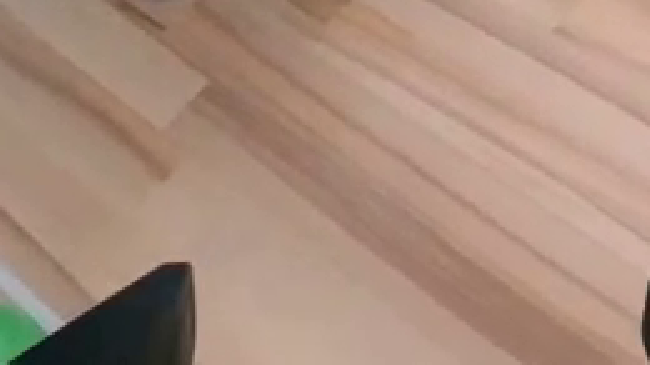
Prompt: Find the distance between the surface at (396, 21) and the camera. Answer in centimetres. Roughly is fine.
Response: 49 centimetres.

Prompt: What is the depth value of the surface at (308, 78), in centimetres? Roughly is fine.
Response: 48 centimetres.

Prompt: Which is at a greater distance from the camera, the surface at (118, 13) or the surface at (83, 363)?
Response: The surface at (118, 13).

